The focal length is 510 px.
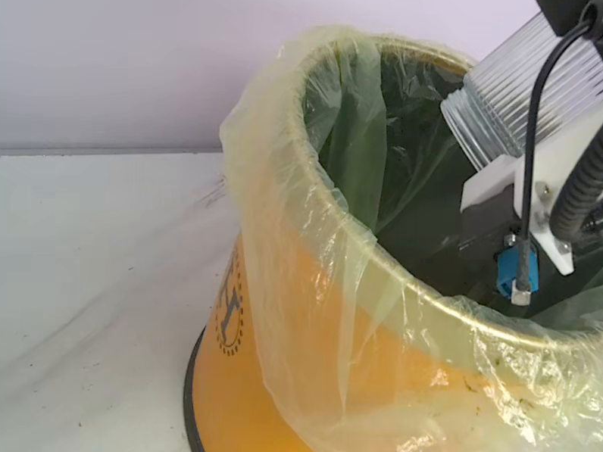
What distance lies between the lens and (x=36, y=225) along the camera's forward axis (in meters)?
0.49

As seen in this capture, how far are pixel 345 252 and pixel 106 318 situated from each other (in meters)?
0.30

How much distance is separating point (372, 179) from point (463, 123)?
0.487 feet

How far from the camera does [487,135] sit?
22.7 centimetres

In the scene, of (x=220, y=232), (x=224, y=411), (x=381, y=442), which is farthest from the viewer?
(x=220, y=232)

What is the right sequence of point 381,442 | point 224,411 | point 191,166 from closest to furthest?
point 381,442, point 224,411, point 191,166

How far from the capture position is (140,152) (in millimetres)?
597

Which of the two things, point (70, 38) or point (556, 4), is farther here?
point (70, 38)

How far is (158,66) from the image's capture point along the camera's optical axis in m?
0.54

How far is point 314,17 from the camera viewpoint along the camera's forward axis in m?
0.56

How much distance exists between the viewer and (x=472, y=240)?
0.636ft

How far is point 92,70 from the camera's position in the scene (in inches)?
20.66

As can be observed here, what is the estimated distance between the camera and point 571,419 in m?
0.19

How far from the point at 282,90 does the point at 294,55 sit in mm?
37

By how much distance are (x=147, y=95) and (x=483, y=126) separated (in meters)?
0.41

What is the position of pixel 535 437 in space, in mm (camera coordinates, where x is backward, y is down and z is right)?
(-192, 80, 94)

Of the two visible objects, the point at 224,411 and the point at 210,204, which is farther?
the point at 210,204

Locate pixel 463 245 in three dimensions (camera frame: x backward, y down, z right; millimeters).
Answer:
(-197, 7, 66)

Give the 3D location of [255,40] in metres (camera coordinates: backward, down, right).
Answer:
(-0.555, -0.182, -0.042)

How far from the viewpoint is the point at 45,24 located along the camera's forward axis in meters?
0.48

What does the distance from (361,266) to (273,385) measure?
6.9cm

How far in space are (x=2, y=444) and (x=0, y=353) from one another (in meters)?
0.06
